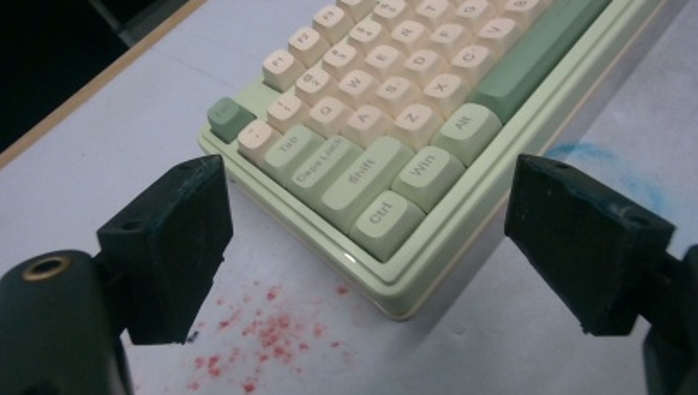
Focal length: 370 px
What's the depth of the spot at 280,55 in this frame? -> around 0.190m
If I'm looking through this camera, how far away is the spot at 551,309? -> around 0.119m
How far back from the lens is the spot at 237,138? -> around 0.181m
Depth check: which is nearer the camera, the spot at 165,380 or the spot at 191,287? -> the spot at 191,287
does the spot at 333,303 exceed 0.4m in distance from the camera -> no
the depth at the spot at 537,31? -> around 0.152m
For the log: distance between the spot at 237,138 and the spot at 551,309? -> around 0.150m
Between the spot at 537,31 and the spot at 191,287, what's the distance? -> around 0.160m
